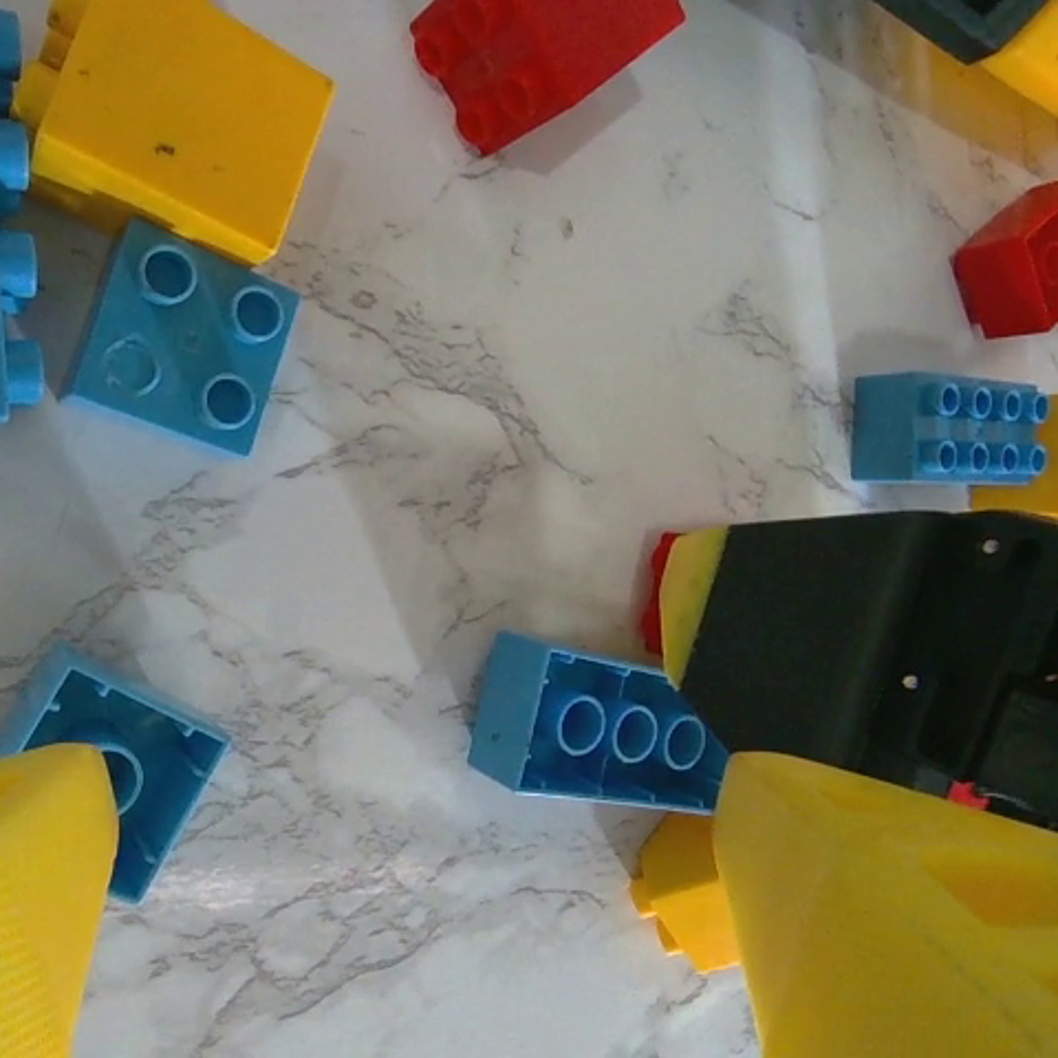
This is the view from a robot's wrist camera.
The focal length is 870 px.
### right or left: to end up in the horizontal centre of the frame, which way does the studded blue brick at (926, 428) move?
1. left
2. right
1

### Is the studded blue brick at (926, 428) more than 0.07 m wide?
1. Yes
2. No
2

